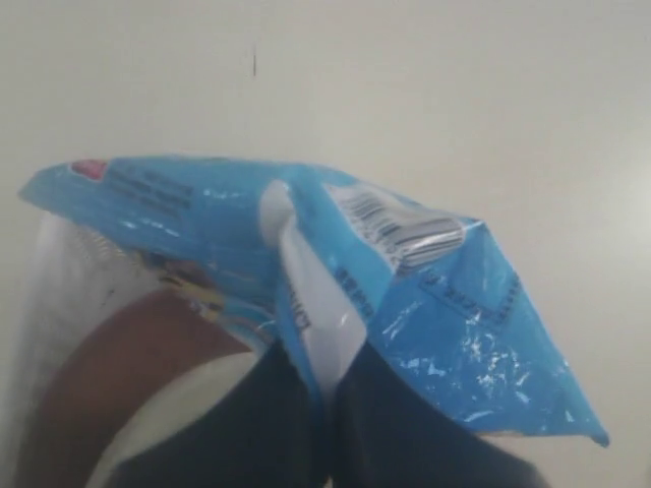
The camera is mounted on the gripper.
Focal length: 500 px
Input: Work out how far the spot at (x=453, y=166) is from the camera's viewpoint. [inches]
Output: 14.9 inches
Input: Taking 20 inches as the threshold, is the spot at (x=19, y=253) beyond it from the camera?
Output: No
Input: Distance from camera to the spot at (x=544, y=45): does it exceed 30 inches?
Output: No
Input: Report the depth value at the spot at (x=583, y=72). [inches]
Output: 17.8 inches
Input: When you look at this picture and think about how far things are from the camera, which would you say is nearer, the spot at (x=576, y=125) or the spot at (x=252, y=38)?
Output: The spot at (x=252, y=38)
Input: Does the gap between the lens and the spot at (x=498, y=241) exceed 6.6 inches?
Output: Yes
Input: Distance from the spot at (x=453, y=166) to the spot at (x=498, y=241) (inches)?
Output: 2.6 inches
